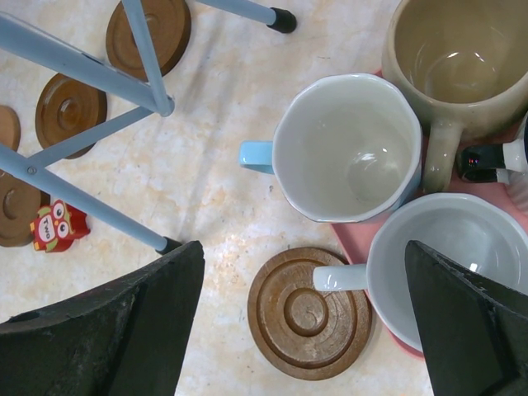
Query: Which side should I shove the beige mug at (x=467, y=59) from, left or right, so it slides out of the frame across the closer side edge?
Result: Left.
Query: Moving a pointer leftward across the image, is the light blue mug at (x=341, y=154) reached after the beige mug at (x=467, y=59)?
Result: Yes.
